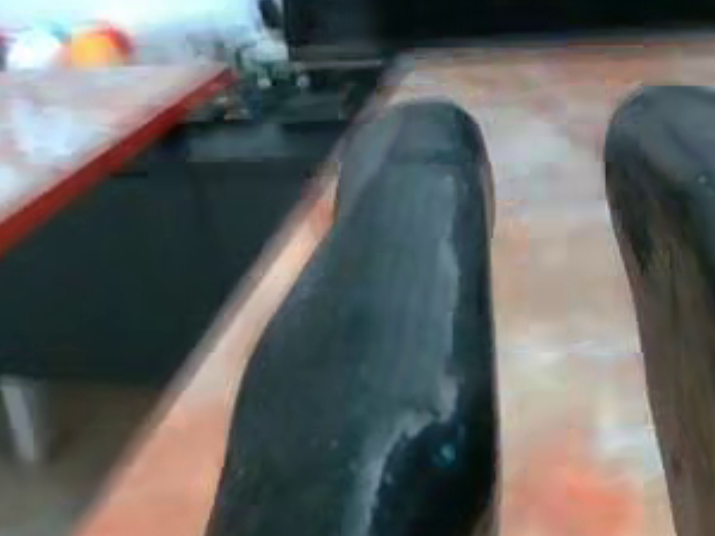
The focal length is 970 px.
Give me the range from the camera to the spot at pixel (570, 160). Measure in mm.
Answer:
636 millimeters
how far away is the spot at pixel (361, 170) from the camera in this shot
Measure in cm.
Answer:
8.4 centimeters
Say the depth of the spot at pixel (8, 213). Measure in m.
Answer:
0.628 meters
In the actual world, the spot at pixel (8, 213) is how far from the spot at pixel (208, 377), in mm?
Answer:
265 millimeters
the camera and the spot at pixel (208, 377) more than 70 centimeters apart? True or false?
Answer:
False
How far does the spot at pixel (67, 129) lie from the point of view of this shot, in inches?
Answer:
31.7 inches
